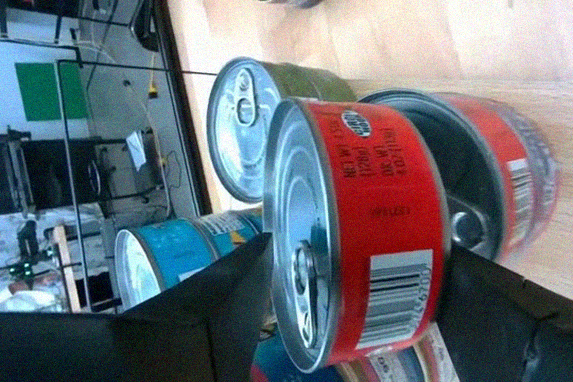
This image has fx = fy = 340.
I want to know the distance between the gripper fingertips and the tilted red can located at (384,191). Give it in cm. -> ~3.4 centimetres
